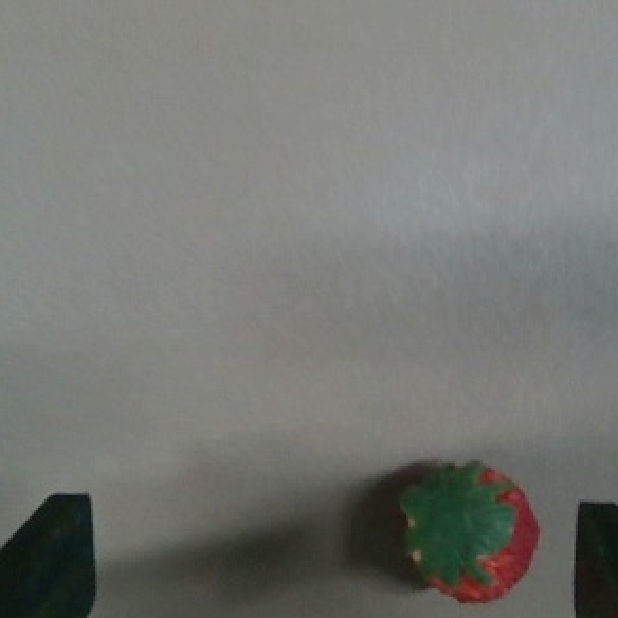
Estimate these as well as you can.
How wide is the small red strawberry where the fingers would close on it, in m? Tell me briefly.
About 0.030 meters.
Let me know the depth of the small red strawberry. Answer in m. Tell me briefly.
Roughly 0.181 meters.
